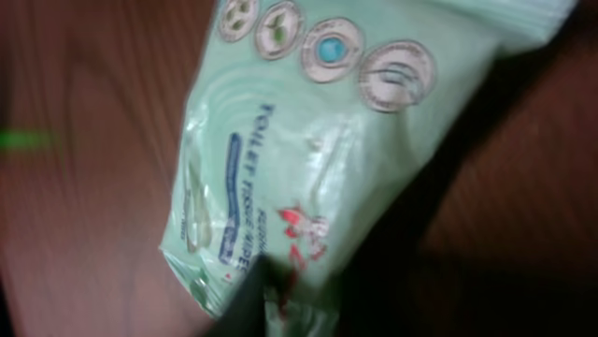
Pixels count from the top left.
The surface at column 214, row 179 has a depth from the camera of 0.09 meters.
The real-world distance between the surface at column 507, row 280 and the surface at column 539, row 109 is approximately 0.05 meters.
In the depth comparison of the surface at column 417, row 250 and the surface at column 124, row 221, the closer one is the surface at column 417, row 250.
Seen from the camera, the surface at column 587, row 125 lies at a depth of 0.07 meters.
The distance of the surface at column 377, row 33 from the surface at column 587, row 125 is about 0.06 meters.
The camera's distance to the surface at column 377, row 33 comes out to 0.07 meters.
